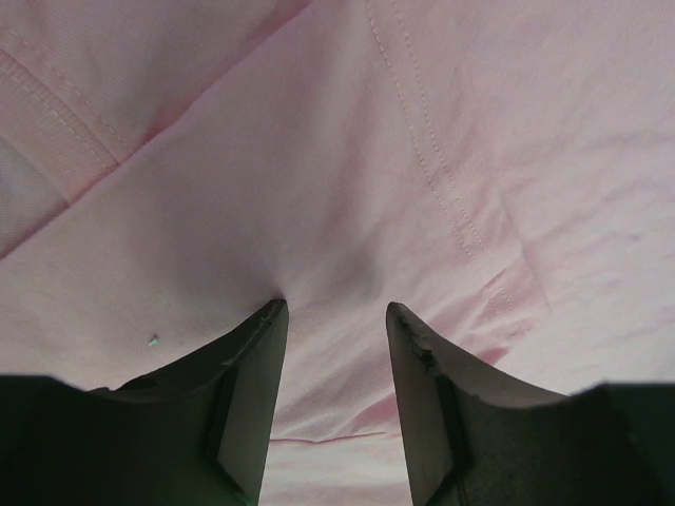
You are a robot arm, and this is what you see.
* **gripper lateral delta to the pink fabric near (458, 160) (centimetres; positive means left):** -4.4
* **TCP to the pink fabric near (458, 160) along tool axis (centimetres):** 3.8
